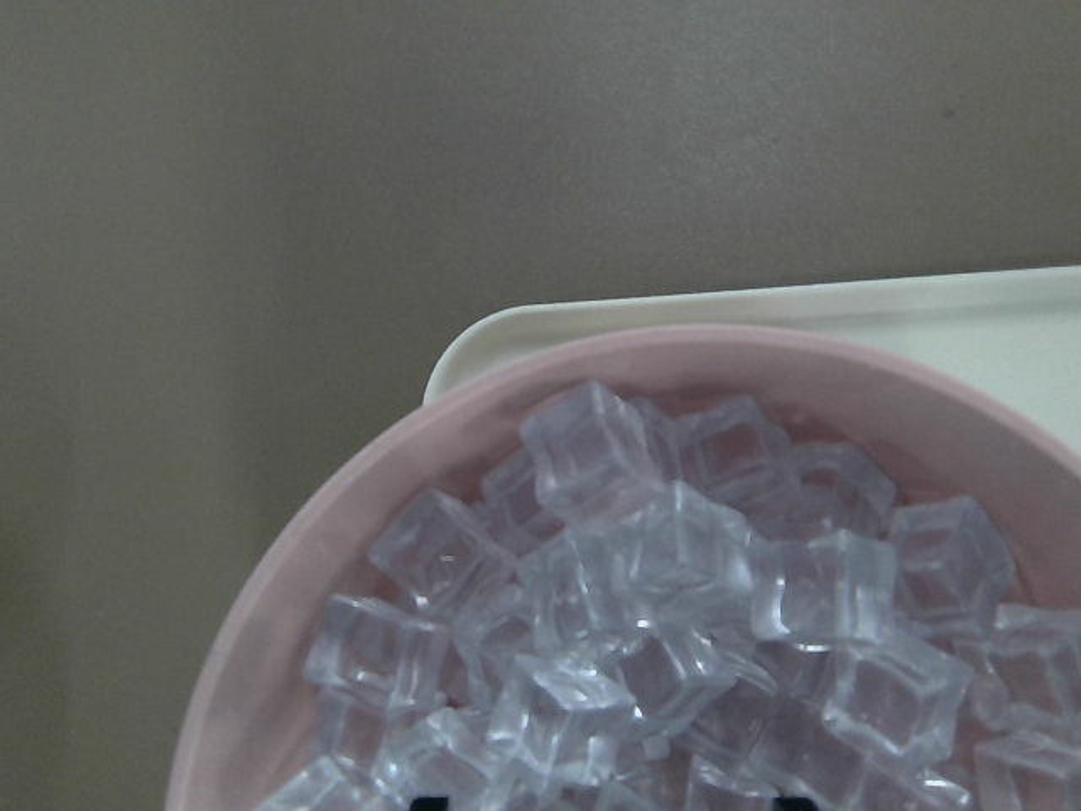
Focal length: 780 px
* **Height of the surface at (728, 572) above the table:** 76mm
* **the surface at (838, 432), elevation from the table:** 65mm
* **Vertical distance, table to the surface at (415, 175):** 0mm
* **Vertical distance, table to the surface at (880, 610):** 76mm
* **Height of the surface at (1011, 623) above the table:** 69mm
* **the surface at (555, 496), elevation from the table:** 86mm
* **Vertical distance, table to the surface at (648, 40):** 0mm
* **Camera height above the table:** 248mm
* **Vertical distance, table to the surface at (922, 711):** 69mm
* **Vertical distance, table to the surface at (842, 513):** 63mm
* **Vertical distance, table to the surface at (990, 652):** 70mm
